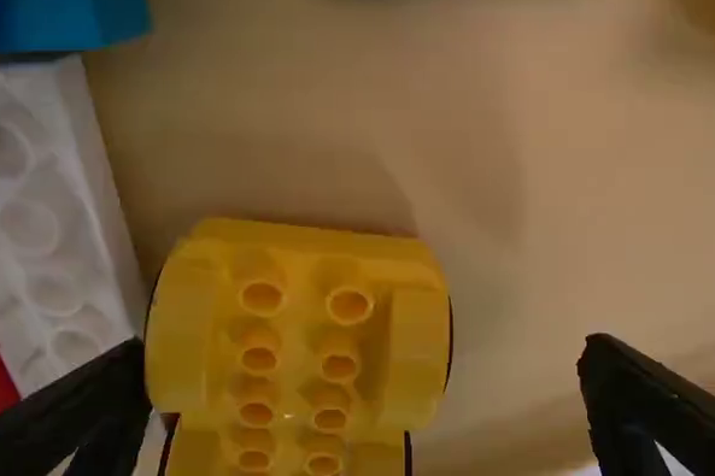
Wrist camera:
What's the straight-line gap from fingertip to the white studded block at (52, 217) (centimeters)? 7.0 centimetres from the fingertips.
